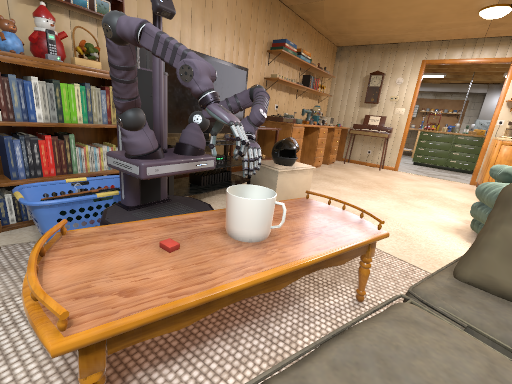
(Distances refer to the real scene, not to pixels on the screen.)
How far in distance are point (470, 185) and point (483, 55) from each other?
216.8 cm

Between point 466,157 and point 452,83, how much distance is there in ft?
10.09

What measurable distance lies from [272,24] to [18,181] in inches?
138.37

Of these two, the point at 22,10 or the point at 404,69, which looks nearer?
the point at 22,10

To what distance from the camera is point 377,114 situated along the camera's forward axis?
5.33 metres

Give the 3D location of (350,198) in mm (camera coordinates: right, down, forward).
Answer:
(1108, 76, 3017)

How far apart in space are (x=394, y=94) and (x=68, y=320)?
5.94m

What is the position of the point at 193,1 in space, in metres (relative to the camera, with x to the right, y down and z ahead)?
(-0.623, -1.899, 2.564)

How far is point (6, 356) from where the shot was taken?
0.83 metres

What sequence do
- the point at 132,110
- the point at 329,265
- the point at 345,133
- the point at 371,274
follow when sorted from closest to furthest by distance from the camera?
1. the point at 329,265
2. the point at 132,110
3. the point at 371,274
4. the point at 345,133

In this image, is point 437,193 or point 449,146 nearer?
point 437,193

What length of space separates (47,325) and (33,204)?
106.3 cm

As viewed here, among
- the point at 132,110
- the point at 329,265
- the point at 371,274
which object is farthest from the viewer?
the point at 371,274

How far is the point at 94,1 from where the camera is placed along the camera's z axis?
183.8 cm

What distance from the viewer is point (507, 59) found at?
13.426 feet

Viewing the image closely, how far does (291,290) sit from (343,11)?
416.4cm

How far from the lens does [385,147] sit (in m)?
5.35

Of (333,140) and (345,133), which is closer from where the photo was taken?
(333,140)

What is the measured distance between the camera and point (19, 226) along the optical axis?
1614 millimetres

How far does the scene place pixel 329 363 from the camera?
1.318 feet

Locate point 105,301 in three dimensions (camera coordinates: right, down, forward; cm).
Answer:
(-34.9, 25.4, 59.7)

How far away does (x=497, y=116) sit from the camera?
427.5cm

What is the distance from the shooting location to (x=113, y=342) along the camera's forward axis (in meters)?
0.58
